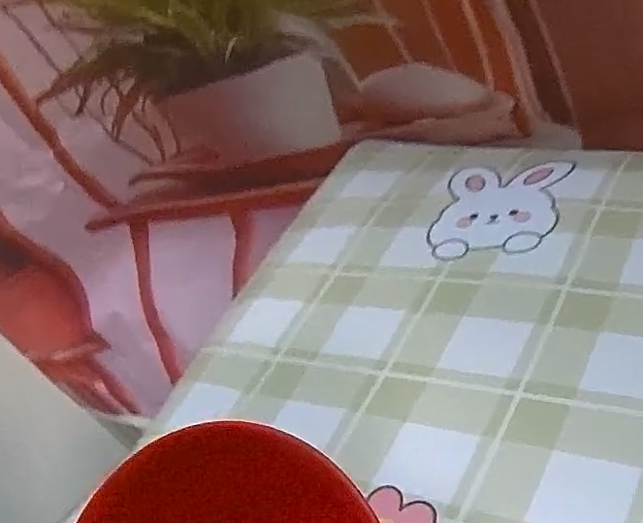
Tell me the distance between the camera and the point at x=391, y=166. (Unit: millimetres) Reply in plain English. -> The range from the camera to the point at x=391, y=166 is 471mm.
Between the point at x=285, y=372 and the point at x=391, y=166, what's the distance? (Unit: millimetres) Reply in plain English. -> The point at x=391, y=166 lies at a distance from the point at x=285, y=372 of about 174mm.
please estimate depth for the point at x=582, y=373
(Unit: millimetres) Reply in plain English. -> From the look of it, the point at x=582, y=373 is 276mm from the camera.
Find the distance between the point at x=285, y=372 and the camera. (Unit: millimetres) Reply in plain English. -> The distance from the camera to the point at x=285, y=372 is 358mm.
